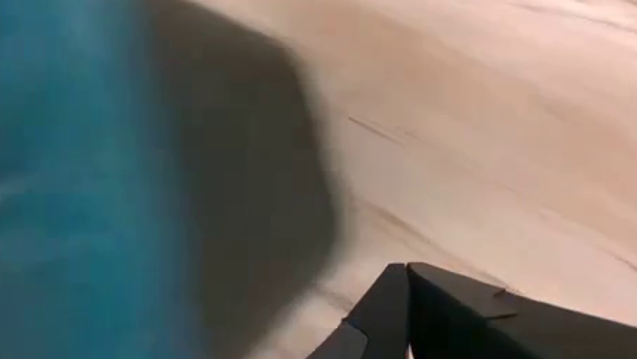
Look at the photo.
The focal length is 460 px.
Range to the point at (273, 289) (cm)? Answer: 28.6 cm
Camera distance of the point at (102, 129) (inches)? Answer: 12.1 in
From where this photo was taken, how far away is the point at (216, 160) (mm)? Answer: 295 mm
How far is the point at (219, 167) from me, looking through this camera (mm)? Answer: 294 mm
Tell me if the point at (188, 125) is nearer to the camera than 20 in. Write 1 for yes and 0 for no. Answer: 1
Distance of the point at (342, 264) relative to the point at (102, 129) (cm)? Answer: 17.8 cm
